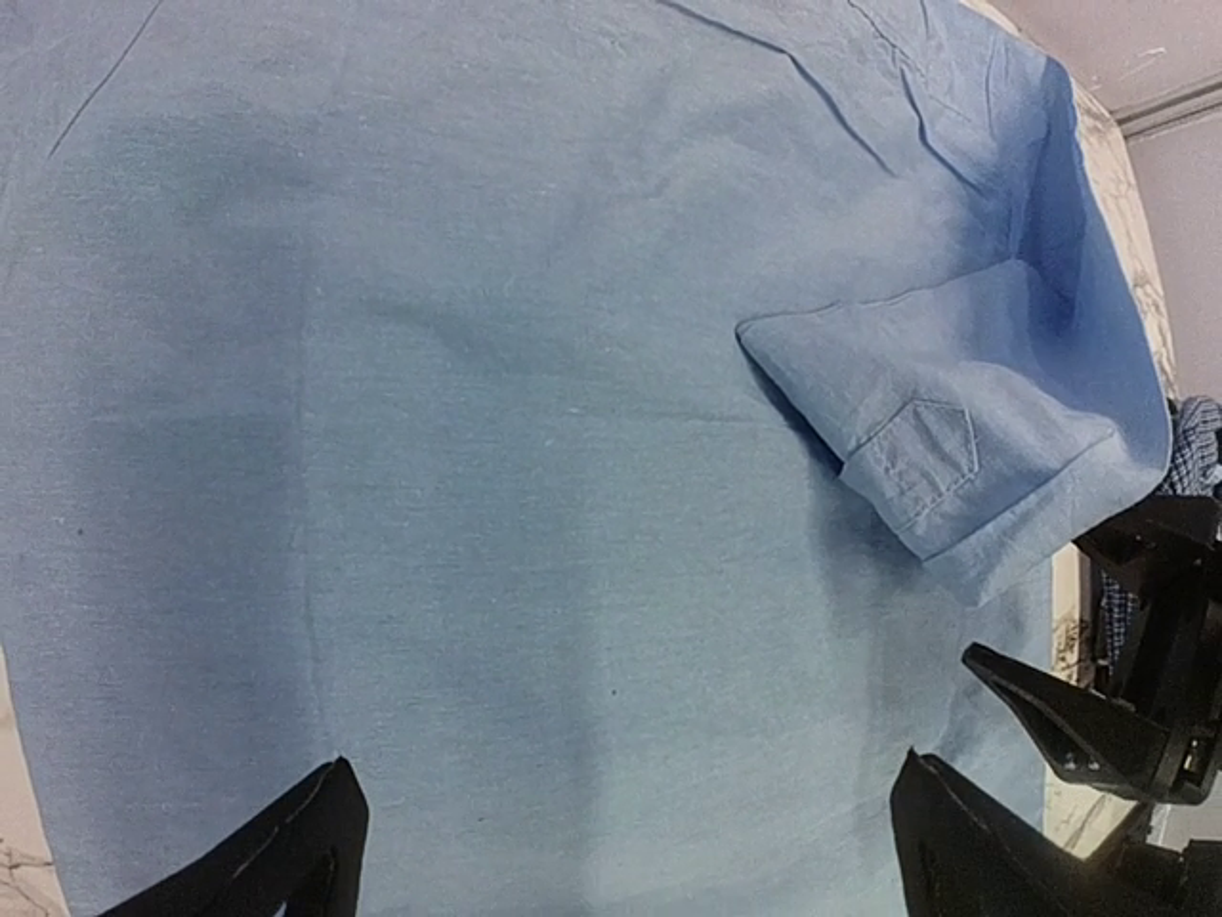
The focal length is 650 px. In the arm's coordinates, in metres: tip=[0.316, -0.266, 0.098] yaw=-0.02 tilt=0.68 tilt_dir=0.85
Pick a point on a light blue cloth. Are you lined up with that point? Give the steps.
Light blue cloth: at (405, 463)
Going straight down, the gripper lands at: (485, 683)
Offset right in the image ≈ -0.021 m
Offset up in the image ≈ 0.061 m
Image right, in the arm's axes = (cos(yaw), sin(yaw)) = (cos(-0.02), sin(-0.02)) = (1.000, -0.020)
Image up, in the arm's axes = (-sin(yaw), cos(yaw)) = (0.020, 1.000)
Move = offset right * image right + offset up * image up = -0.021 * (1.000, -0.020) + 0.061 * (0.020, 1.000) = (-0.020, 0.061) m
New position = tip + move = (0.316, -0.266) + (-0.020, 0.061) = (0.296, -0.205) m
Distance to move = sqrt((-0.020)^2 + 0.061^2) = 0.064 m
Lined up (within 0.02 m)? 0.064 >= 0.02, so no
